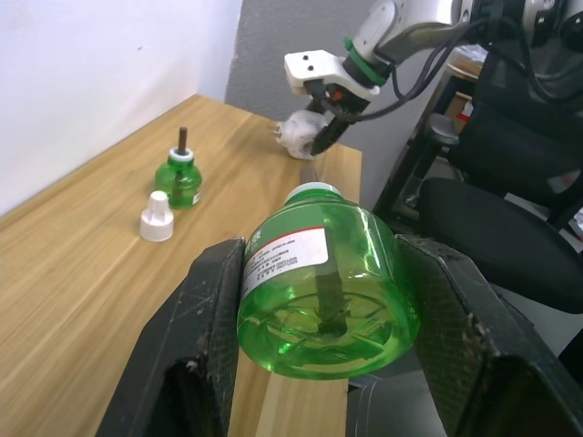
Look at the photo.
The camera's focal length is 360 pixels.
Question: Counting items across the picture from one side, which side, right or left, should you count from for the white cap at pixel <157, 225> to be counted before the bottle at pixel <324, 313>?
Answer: left

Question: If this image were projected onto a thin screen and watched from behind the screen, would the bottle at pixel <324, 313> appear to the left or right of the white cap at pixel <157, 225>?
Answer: left

